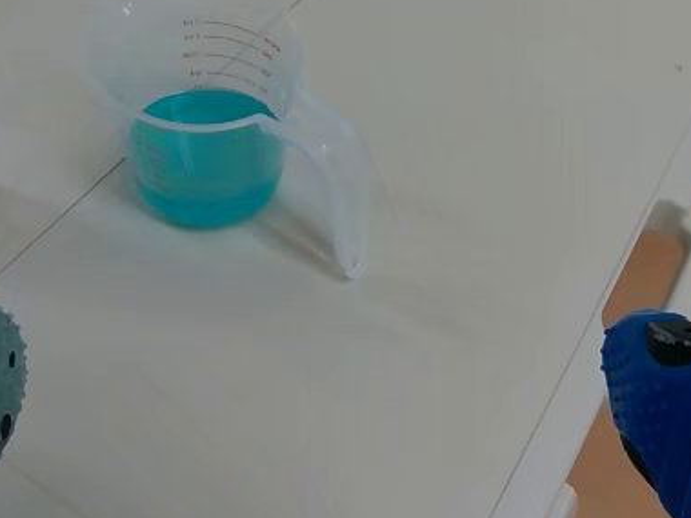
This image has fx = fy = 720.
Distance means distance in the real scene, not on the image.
Measured point to point, the point at (475, 157) and the point at (308, 346) are 15.0 centimetres apart.
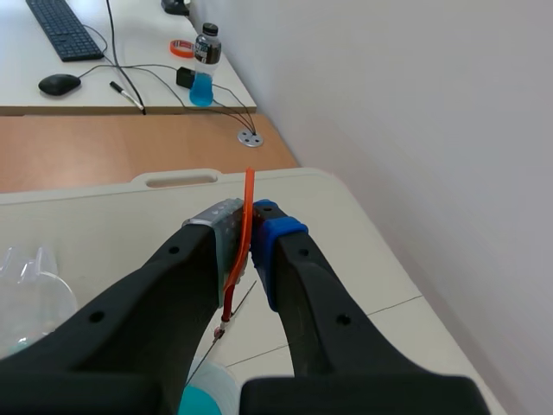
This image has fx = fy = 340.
Measured point to point, the point at (487, 72) and the point at (318, 361) are 57.5 centimetres apart.
